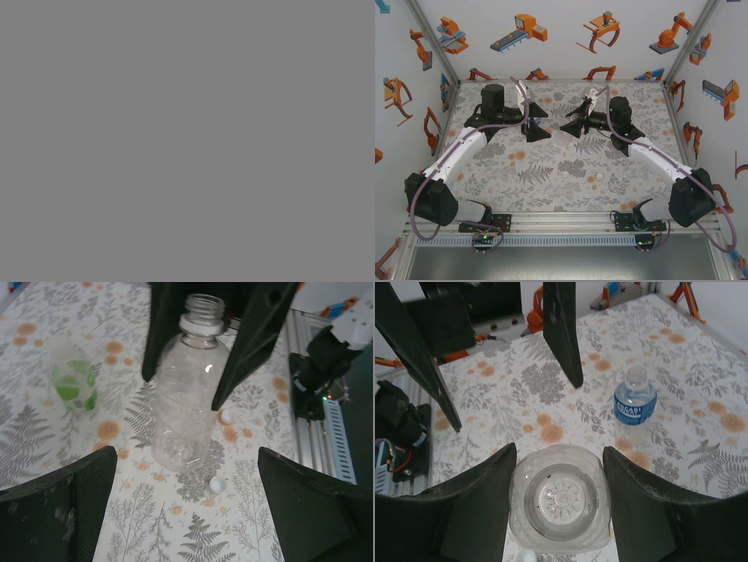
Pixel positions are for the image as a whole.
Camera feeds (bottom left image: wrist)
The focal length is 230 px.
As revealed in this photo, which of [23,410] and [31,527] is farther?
[23,410]

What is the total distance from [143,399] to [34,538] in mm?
415

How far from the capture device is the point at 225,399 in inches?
6.54

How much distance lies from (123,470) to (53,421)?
164 mm

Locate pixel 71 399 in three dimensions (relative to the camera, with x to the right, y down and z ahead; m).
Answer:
(-0.188, -0.038, 0.378)

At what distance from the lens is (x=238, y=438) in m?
0.46

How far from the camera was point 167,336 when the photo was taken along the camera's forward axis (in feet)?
0.59

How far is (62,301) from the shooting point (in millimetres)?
583

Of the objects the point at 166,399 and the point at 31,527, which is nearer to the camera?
the point at 31,527

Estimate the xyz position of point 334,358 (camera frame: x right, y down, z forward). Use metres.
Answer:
(0.288, -0.122, 0.434)

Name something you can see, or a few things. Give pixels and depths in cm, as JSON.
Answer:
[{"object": "table", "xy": [152, 527], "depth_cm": 36.0}]

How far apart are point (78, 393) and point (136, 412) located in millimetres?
120

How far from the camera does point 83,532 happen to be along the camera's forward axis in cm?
10.3

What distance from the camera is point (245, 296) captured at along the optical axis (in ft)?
0.61

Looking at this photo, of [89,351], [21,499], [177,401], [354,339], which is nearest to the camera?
[21,499]

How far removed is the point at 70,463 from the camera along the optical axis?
390mm

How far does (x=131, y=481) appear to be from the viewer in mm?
391
